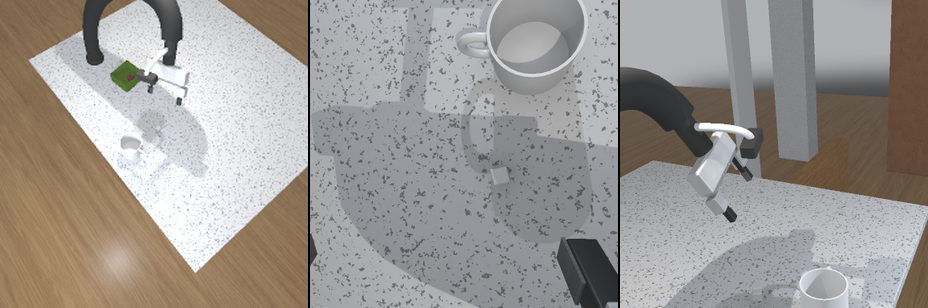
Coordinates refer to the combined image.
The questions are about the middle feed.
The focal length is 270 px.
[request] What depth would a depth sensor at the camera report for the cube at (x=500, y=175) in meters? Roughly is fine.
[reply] Approximately 0.32 metres.
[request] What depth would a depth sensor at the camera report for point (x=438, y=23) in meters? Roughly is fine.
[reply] Approximately 0.36 metres.
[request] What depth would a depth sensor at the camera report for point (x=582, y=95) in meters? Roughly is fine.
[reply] Approximately 0.32 metres.
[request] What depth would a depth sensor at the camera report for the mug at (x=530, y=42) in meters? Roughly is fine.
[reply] Approximately 0.33 metres.
